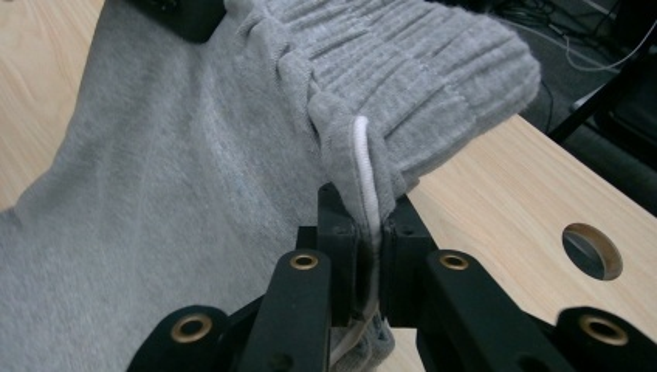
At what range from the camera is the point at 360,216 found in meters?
0.085

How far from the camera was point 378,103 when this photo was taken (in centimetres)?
9.5

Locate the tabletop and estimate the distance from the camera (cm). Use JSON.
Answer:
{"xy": [594, 253], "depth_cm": 28.7}

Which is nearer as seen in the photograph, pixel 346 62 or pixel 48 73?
pixel 346 62

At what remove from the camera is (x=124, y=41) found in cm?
15.6

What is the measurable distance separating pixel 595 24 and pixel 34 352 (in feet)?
8.121

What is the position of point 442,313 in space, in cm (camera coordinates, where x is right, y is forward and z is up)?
(2.2, 6.2, -2.4)

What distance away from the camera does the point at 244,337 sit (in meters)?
0.062

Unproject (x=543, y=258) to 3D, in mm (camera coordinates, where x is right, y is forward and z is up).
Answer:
(173, 267, -57)

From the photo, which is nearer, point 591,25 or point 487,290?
point 487,290

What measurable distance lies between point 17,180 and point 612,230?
1.557 feet

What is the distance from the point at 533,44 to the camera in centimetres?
162.0

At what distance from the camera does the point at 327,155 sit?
3.58 inches

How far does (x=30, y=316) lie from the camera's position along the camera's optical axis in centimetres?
18.7

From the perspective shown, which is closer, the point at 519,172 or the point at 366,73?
the point at 366,73

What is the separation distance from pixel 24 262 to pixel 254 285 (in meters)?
0.173

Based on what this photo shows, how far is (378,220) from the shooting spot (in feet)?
0.279

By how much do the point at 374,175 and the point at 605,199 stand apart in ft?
1.088

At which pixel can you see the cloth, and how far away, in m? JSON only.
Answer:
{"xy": [369, 225], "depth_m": 0.085}
